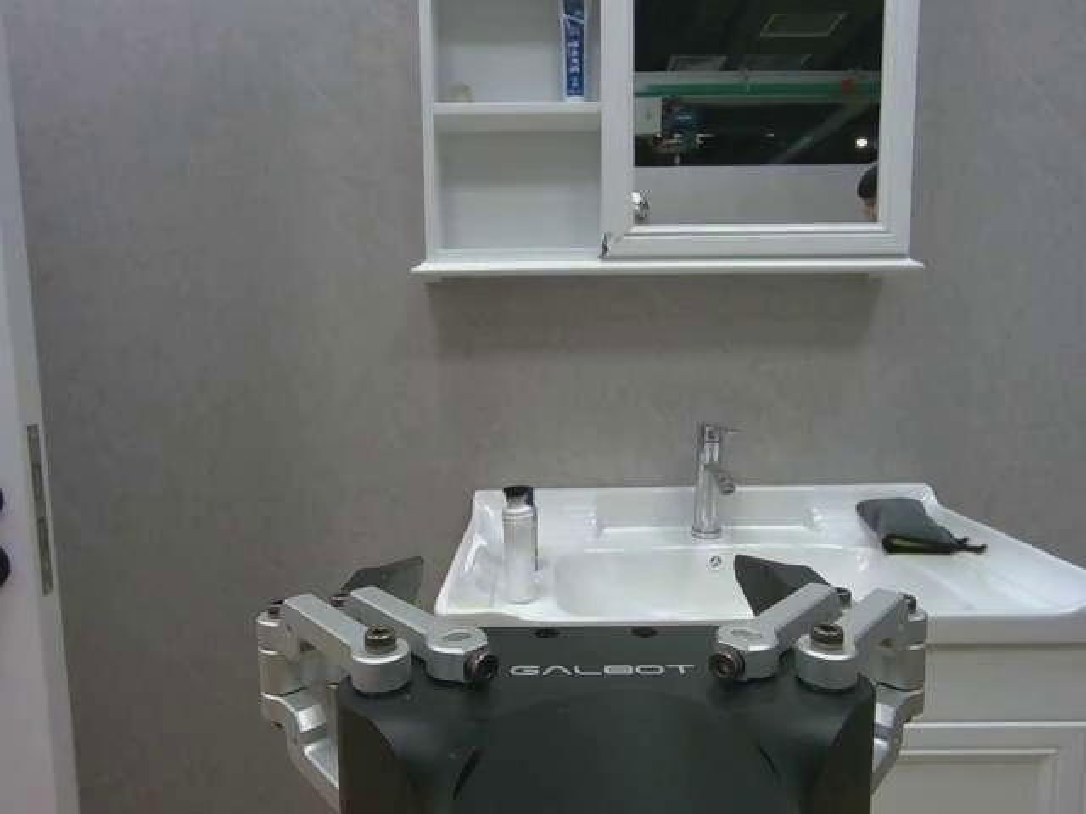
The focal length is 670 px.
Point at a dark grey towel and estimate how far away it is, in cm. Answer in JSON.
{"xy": [903, 524], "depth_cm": 100.6}
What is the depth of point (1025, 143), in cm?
109.0
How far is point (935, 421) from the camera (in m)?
1.146
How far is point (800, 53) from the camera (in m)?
0.994
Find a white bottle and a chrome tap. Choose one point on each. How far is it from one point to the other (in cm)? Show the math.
White bottle: pixel (518, 516), depth ≈ 80.6 cm
Chrome tap: pixel (715, 482), depth ≈ 101.0 cm
Difference across the image ≈ 29.1 cm
Depth difference = 101.0 − 80.6 = 20.4 cm
Straight-line distance = √(difference across the image² + depth difference²) = √(29.1² + 20.4²) = 35.5 cm
